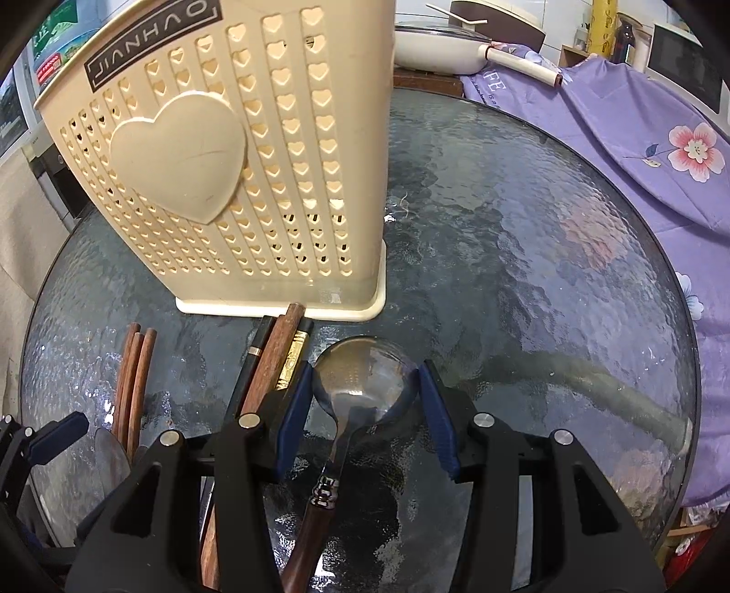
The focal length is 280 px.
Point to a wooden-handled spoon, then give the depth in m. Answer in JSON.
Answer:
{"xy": [360, 378], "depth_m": 0.118}

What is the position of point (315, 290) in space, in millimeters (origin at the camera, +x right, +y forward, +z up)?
(-23, 131, 2)

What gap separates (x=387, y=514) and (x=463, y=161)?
286 millimetres

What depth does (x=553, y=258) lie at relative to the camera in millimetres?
171

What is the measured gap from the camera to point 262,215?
9.2 cm

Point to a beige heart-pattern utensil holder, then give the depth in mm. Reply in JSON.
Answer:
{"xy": [219, 159], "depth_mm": 69}

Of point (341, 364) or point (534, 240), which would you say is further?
point (534, 240)

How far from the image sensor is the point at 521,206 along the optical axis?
0.669ft

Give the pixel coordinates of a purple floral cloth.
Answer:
(639, 136)

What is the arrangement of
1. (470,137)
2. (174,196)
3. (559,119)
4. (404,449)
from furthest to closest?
(559,119) > (470,137) > (404,449) > (174,196)

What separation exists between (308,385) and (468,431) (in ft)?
0.215

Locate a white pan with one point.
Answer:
(437,49)

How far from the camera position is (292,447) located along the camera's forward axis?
78mm

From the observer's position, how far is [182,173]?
71mm

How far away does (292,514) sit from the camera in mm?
93

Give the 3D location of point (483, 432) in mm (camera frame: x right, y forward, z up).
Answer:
(35, 70, -40)

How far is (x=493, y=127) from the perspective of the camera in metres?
0.307

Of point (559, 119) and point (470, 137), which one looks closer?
point (470, 137)

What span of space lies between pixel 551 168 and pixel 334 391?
0.329 meters

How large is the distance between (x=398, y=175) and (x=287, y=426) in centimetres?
21.5

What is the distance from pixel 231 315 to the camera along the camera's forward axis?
14.9 cm
